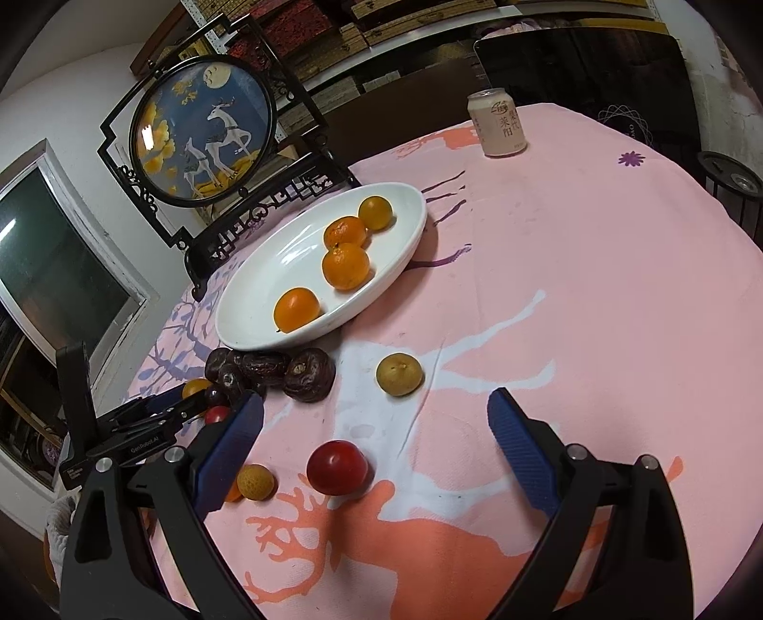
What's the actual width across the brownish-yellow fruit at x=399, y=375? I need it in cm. 2.6 cm.
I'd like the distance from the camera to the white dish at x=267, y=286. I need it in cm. 34.7 cm.
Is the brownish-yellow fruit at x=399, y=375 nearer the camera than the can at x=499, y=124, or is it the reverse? The brownish-yellow fruit.
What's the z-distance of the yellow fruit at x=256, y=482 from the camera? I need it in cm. 15.0 cm.
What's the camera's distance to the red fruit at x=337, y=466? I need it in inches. 5.0 in.
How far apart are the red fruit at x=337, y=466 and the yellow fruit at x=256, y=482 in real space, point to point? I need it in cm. 6.9 cm.
